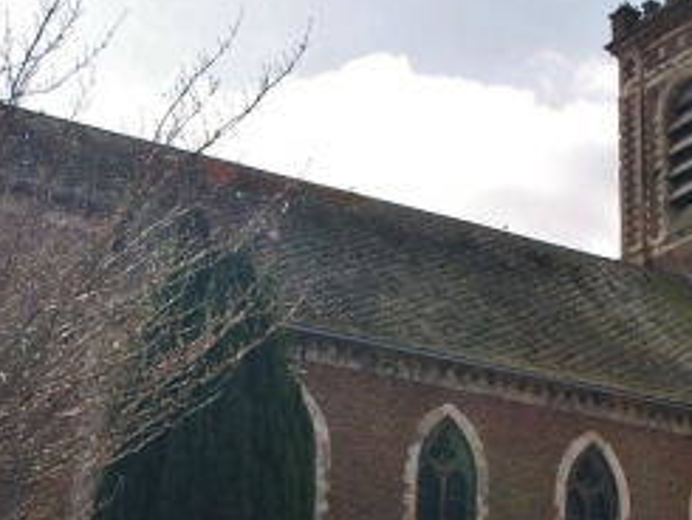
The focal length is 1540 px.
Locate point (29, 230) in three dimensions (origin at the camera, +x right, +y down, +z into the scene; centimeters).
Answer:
(-227, -21, 1108)

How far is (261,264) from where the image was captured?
55.1ft

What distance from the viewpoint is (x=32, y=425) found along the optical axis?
1080cm

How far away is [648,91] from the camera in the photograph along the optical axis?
39891 mm

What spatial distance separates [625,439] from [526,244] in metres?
6.78

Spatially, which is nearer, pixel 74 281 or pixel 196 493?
pixel 74 281

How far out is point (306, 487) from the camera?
18.0 metres

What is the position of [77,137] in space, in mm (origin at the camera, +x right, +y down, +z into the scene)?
(-2044, -933, 11785)

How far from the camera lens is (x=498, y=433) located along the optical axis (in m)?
26.5

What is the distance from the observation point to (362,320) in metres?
25.8

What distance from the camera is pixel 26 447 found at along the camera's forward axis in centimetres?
1090

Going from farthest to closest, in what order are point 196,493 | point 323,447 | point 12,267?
1. point 323,447
2. point 196,493
3. point 12,267

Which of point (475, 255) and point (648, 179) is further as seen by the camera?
point (648, 179)

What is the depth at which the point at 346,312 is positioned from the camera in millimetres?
25798

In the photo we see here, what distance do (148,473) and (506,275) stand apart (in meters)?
15.2

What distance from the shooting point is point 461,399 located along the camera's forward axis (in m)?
26.1

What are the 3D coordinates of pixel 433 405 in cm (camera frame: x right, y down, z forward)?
(147, 244, 2574)

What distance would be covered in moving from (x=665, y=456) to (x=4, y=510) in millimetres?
18339

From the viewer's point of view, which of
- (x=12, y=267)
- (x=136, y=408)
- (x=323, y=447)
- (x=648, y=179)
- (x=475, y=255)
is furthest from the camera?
(x=648, y=179)

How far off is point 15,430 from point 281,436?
7.21 metres

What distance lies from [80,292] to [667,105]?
3021cm

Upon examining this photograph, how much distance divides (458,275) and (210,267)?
13.6 m

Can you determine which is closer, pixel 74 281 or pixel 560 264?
pixel 74 281
